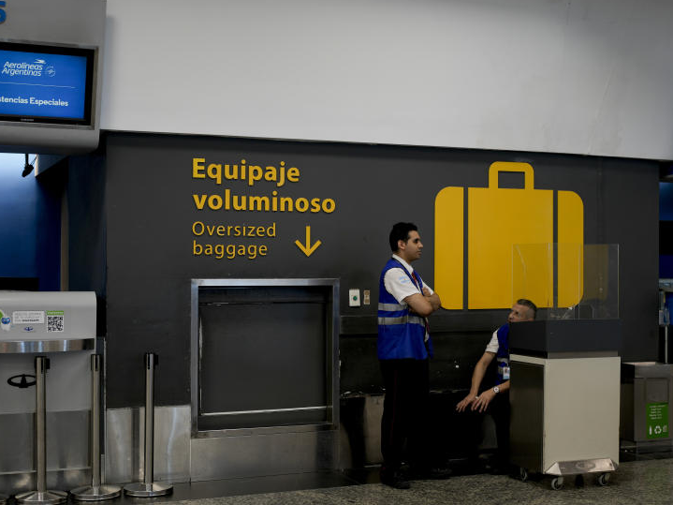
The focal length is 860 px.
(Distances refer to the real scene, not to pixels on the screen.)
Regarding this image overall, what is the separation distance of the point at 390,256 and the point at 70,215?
292 centimetres

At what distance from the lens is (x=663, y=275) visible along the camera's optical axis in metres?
9.23

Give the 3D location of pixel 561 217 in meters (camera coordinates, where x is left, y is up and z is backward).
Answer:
(-1.80, 0.28, -6.84)

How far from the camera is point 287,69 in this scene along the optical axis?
19.3ft

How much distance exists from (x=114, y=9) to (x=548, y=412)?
3.74 metres

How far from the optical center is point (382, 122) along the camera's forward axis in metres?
6.16

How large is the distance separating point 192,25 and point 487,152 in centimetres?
243

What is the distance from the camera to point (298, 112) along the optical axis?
5.95 meters

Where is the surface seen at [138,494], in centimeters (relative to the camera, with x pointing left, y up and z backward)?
(121, -148, -530)

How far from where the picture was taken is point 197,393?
19.1ft

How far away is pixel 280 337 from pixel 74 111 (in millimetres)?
2065

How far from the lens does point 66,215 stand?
26.3 ft

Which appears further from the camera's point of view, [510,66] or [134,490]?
[510,66]

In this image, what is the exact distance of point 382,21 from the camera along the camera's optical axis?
19.8 ft

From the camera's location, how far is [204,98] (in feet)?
18.8

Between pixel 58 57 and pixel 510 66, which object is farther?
pixel 510 66

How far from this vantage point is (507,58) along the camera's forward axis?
6.37 meters

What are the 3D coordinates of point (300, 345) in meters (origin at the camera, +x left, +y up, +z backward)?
(0.26, -0.67, -6.21)

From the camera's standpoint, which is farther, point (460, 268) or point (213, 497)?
point (460, 268)

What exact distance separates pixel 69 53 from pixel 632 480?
4586 mm

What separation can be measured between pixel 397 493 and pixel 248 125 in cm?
261
